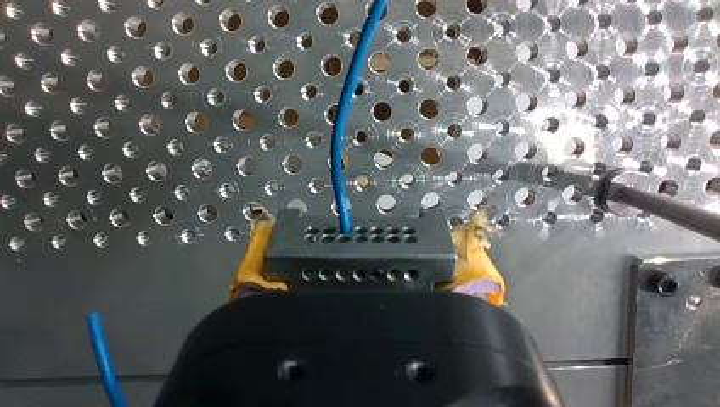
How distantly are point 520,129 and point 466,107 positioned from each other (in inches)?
0.98

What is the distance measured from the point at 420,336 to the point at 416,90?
15.4cm

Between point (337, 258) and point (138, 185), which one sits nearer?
point (337, 258)

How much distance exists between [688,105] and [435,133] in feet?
0.34

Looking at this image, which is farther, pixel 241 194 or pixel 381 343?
pixel 241 194

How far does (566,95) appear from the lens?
0.21 m

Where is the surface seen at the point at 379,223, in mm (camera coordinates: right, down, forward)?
(5, 3, 125)

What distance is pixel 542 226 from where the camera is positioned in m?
0.22

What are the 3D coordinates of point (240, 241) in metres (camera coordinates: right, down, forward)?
(-0.053, 0.014, 0.231)

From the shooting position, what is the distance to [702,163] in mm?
216

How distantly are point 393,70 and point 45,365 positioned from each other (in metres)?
0.22

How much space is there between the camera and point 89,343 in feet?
0.80

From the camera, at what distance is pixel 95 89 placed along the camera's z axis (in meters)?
0.22

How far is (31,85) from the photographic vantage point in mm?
219

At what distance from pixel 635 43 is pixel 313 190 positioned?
146 mm

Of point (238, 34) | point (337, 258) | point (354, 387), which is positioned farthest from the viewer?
point (238, 34)

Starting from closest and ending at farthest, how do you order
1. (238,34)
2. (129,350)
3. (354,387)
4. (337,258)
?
(354,387) < (337,258) < (238,34) < (129,350)

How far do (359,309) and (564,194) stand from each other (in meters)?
0.17

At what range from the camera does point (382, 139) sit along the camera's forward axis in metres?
0.22

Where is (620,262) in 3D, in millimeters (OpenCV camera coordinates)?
(117, 23, 227)

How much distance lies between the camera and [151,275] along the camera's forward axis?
235mm

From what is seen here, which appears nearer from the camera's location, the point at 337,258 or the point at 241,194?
the point at 337,258

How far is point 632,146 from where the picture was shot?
0.709ft
